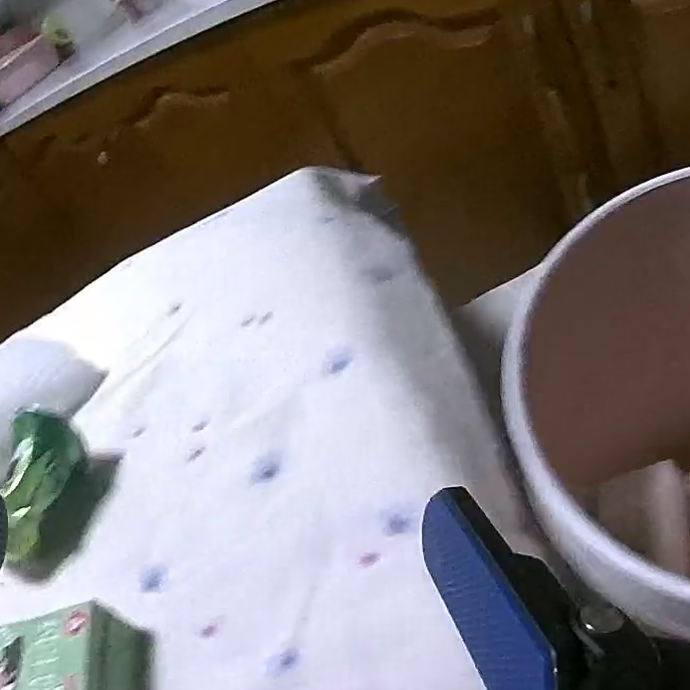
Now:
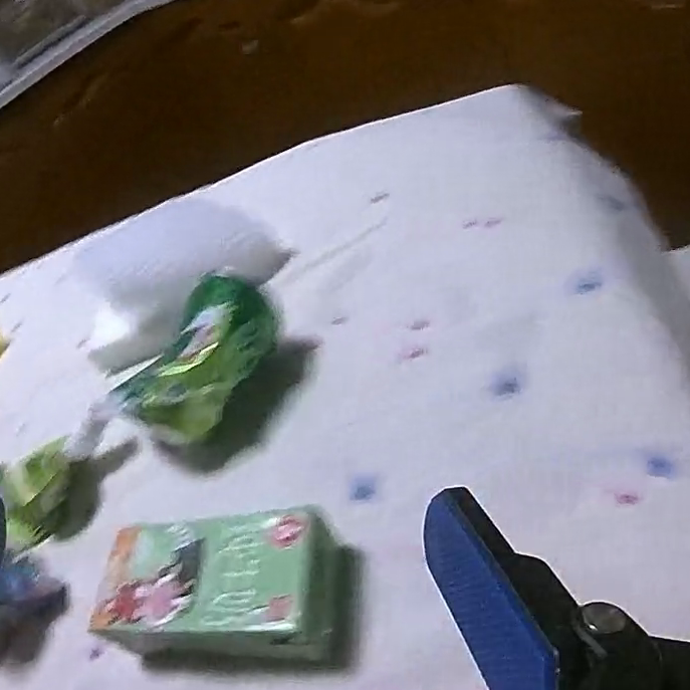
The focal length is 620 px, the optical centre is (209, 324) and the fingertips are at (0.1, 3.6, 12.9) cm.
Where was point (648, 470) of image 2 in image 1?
[387, 530]
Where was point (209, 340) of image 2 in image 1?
[20, 471]
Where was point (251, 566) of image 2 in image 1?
[52, 655]
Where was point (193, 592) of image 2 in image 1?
[15, 680]
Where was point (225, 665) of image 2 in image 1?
out of view
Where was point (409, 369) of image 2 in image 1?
[191, 468]
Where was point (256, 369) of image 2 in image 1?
[66, 488]
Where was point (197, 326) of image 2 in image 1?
[17, 458]
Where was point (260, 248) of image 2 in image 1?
[73, 375]
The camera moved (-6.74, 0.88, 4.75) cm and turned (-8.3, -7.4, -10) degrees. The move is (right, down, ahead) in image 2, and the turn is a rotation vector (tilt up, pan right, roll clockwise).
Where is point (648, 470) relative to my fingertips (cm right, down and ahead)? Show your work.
Match in image 1: (387, 530)
Lens distortion: too large to triangulate
Depth by eye: about 17.0 cm
Right of the camera: about 15.2 cm
Down from the camera: about 5.1 cm
Offset = (right, down, depth) - fingertips = (15.2, 5.1, 17.0) - (0.1, 3.6, 12.9) = (15.1, 1.5, 4.1) cm
Between the fingers? no
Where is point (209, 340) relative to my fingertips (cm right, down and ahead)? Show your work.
Match in image 1: (20, 471)
Lens distortion: too large to triangulate
Depth by eye: about 28.9 cm
Right of the camera = (x - centre x) * depth / focal length = (209 - 209) * 28.9 / 620 = 0.0 cm
Down from the camera = (y - centre y) * depth / focal length = (340 - 324) * 28.9 / 620 = 0.7 cm
Offset = (right, down, depth) - fingertips = (0.0, 0.7, 28.9) - (0.1, 3.6, 12.9) = (-0.1, -2.9, 16.0) cm
Between the fingers? no
